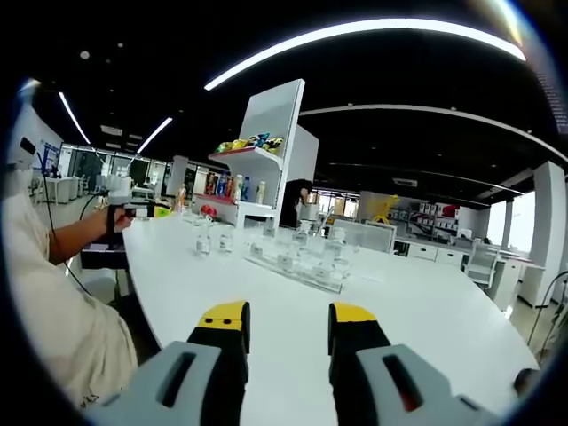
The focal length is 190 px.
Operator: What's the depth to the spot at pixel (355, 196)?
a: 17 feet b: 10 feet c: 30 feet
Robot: a
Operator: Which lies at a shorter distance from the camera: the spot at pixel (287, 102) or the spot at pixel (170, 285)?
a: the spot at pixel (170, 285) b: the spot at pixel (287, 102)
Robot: a
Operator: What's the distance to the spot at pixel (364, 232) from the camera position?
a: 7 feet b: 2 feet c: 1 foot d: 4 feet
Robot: d
